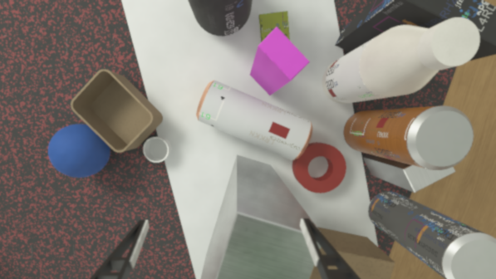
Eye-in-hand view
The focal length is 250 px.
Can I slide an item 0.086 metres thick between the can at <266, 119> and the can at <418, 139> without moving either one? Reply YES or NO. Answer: NO
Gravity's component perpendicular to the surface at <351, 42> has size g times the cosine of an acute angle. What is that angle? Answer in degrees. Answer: 90°
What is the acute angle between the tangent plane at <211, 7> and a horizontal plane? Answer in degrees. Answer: 90°
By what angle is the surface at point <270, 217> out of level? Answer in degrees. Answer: 89°
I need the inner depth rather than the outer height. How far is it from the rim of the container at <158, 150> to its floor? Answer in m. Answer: 0.016 metres
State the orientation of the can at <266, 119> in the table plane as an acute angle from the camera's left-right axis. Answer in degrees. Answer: 23°
